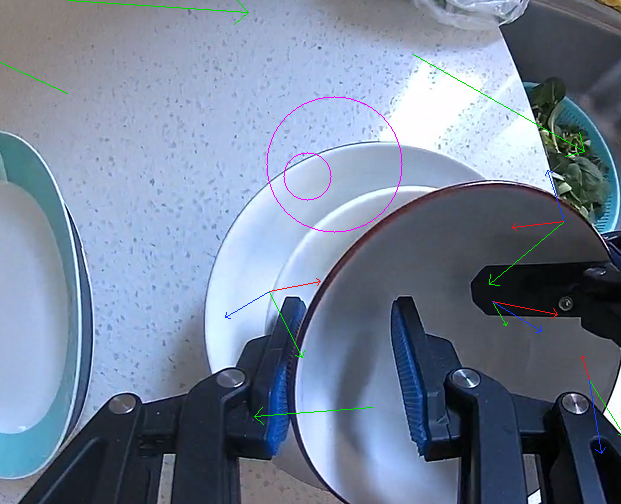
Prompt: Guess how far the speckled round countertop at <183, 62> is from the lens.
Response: 0.236 metres

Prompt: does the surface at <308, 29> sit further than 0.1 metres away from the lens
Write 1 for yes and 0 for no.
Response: 1

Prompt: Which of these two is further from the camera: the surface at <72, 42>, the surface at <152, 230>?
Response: the surface at <72, 42>

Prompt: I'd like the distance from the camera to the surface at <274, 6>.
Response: 0.255 metres

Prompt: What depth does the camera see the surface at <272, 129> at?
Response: 0.233 metres

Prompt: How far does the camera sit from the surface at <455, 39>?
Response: 0.270 metres

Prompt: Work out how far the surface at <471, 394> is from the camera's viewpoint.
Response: 0.072 metres

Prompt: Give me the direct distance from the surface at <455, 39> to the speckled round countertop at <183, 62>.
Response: 0.233 metres

